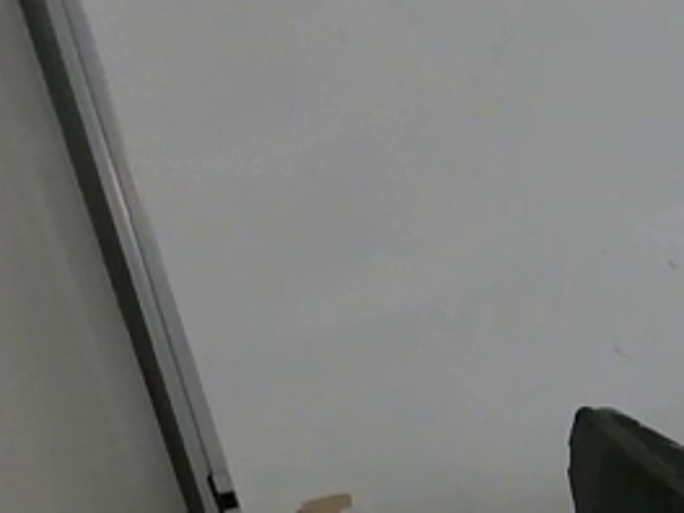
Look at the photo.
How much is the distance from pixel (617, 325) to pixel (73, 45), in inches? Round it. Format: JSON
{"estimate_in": 12}
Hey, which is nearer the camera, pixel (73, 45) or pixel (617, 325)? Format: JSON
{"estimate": "pixel (617, 325)"}
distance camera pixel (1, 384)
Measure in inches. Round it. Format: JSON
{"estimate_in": 18}
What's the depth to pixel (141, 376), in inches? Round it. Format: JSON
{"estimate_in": 21}
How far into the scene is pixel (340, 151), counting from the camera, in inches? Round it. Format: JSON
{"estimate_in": 16}
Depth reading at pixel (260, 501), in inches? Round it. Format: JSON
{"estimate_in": 18}
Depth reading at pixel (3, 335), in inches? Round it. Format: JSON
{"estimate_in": 19}
